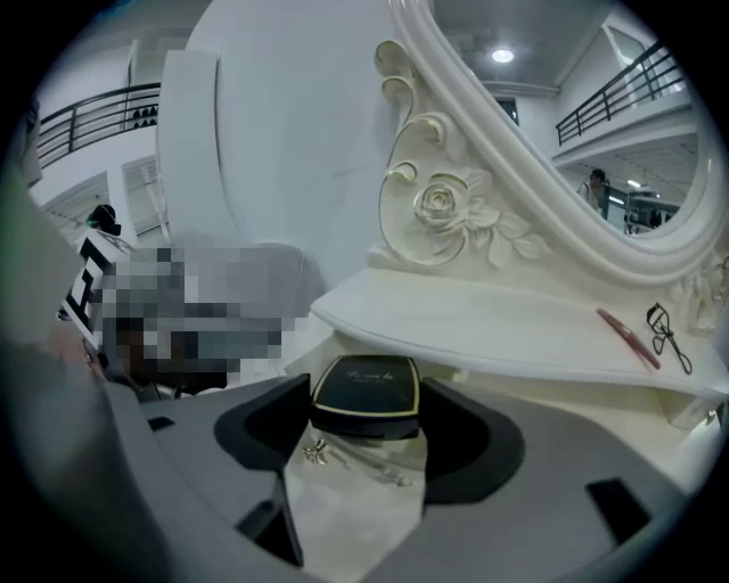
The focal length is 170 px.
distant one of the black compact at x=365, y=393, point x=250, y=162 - Point x=250, y=162
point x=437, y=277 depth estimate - 22 centimeters
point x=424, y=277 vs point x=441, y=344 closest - Point x=441, y=344
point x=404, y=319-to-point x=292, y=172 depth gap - 17 centimeters
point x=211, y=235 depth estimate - 53 centimeters
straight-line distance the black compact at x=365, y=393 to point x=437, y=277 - 18 centimeters
